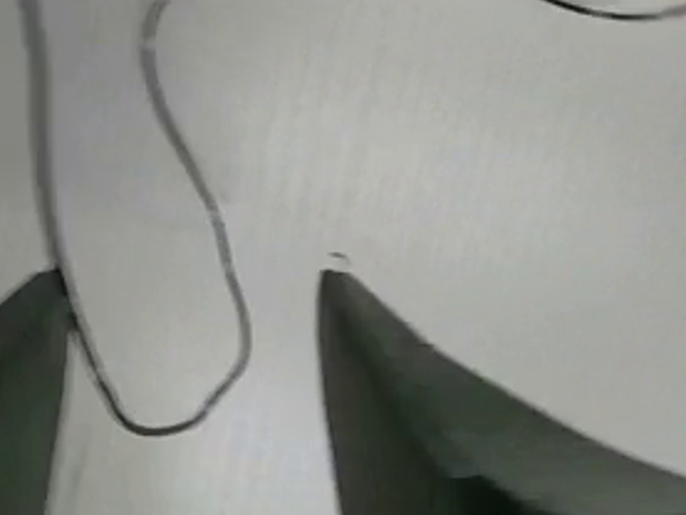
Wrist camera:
front-most of point (159, 28), point (288, 385) = point (159, 28)
camera depth of point (38, 100) (m) = 0.22
point (276, 310) depth value (m) = 0.26
point (48, 325) distance from lens (m) = 0.13
point (484, 137) camera depth (m) = 0.24
